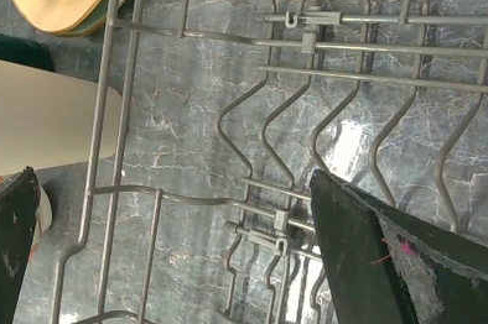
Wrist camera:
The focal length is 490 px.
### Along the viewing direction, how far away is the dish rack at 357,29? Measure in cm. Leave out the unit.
26.4

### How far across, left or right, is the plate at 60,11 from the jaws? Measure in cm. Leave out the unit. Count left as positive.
9.6

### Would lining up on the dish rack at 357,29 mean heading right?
yes

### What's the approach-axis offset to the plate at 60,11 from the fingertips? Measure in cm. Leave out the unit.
24.7

